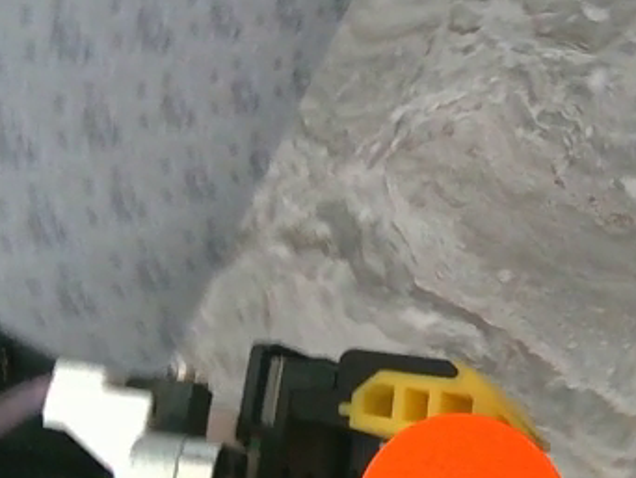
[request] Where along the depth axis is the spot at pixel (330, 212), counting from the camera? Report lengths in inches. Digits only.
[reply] 28.3
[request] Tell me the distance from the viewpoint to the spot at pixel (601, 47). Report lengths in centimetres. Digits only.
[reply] 56.4
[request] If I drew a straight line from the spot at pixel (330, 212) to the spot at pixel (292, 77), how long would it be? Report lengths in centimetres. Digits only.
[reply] 25.5
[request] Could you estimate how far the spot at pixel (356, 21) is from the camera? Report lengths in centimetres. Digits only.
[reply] 82.7
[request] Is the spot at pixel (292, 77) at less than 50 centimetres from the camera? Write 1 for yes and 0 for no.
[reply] 0
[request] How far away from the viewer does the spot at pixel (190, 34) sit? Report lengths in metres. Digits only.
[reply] 0.814
